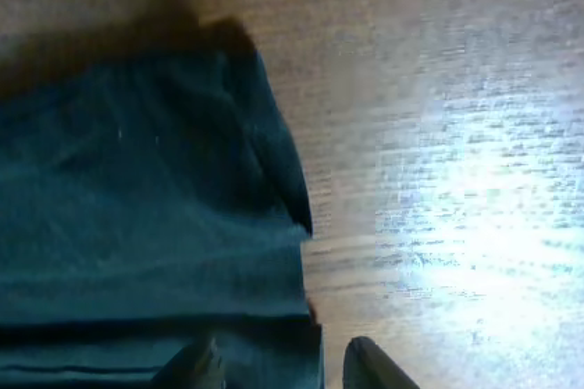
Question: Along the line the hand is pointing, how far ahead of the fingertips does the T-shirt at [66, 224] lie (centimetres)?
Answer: 5.9 cm more.

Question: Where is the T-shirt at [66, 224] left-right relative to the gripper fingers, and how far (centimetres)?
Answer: Probably 7.2 cm to the left.

